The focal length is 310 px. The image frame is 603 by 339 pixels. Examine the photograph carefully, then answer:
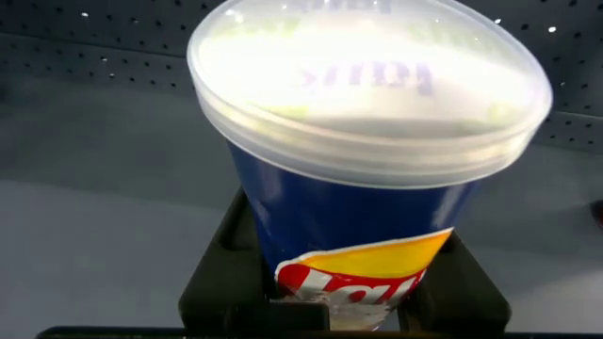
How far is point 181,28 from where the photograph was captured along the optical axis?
33.5 cm

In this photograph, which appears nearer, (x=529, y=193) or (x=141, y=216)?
(x=141, y=216)

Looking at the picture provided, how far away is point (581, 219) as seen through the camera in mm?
339

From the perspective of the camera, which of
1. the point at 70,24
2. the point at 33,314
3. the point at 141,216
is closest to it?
the point at 33,314

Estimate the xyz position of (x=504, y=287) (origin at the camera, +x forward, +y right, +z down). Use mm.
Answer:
(274, 178, 102)

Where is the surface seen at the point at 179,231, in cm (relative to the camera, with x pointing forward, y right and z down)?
(26.9, -10.7, 5.2)

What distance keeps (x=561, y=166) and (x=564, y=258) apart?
149 mm

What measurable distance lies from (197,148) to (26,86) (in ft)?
0.768

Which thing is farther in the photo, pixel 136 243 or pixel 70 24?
pixel 70 24

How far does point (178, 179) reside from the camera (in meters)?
0.306

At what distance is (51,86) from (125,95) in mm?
90

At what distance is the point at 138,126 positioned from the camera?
349 mm

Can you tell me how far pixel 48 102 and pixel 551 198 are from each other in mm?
591

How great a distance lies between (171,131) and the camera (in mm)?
349

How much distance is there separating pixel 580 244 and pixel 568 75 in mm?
179

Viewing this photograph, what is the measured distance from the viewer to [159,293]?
0.232 m

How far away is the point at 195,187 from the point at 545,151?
436 mm

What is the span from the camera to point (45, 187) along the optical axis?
0.925ft

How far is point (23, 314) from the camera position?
0.213 m

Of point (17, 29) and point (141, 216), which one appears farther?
point (17, 29)

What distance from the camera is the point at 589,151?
40.6 cm

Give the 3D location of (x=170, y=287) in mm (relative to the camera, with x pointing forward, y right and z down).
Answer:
(236, -101, 89)

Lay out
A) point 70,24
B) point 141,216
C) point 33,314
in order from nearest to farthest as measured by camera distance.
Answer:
point 33,314, point 141,216, point 70,24
